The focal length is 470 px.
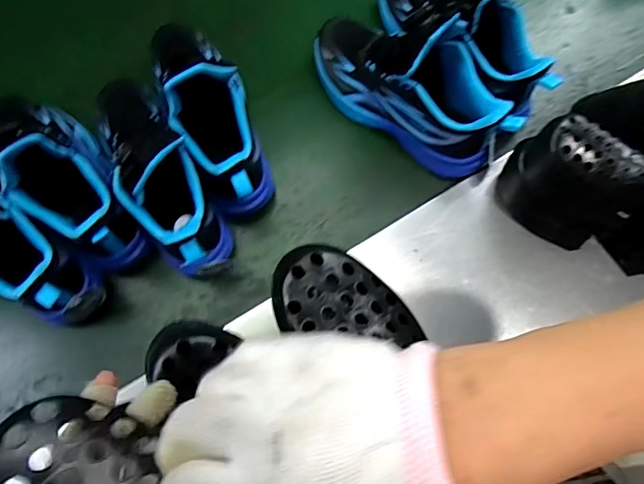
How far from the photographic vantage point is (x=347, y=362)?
17.2 cm

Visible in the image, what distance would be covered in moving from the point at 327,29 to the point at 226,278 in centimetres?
34.7

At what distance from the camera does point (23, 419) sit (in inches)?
8.78

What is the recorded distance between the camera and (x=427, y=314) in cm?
53.6

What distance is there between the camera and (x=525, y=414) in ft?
0.521

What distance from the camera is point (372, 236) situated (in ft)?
1.883

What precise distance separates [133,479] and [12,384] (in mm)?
428

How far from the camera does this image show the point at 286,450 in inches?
5.99

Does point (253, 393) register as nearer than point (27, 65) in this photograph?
Yes

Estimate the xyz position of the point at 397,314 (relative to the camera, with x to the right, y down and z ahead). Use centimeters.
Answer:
(5.2, 5.0, 32.2)

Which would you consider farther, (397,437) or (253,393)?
(253,393)

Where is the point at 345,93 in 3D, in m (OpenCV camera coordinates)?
(0.030, -0.188, 0.606)

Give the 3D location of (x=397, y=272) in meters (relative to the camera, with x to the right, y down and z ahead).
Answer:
(0.089, 0.036, 0.559)

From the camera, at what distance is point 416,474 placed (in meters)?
0.145

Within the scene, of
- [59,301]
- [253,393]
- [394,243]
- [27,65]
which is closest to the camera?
[253,393]

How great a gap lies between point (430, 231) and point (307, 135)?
7.99 inches

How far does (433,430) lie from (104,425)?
0.167m

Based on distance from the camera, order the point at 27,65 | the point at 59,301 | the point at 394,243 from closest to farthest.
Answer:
the point at 59,301 → the point at 394,243 → the point at 27,65

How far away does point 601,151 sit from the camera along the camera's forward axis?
0.469 meters

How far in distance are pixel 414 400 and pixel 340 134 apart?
1.656 ft

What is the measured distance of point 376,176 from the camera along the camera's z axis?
2.003 feet

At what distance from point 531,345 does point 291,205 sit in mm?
452

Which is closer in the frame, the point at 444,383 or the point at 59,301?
the point at 444,383
